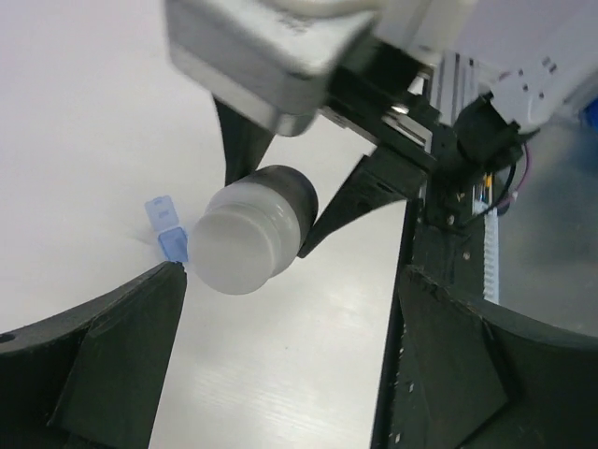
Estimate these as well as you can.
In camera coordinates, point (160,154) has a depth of 46.6 cm.
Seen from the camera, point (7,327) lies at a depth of 34.5 cm.
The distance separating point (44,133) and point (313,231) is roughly 41.4 cm.
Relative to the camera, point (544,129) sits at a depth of 66.6 cm.
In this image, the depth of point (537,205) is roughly 57.5 cm.
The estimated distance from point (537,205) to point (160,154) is 56.8 cm.
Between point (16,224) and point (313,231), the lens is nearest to point (313,231).
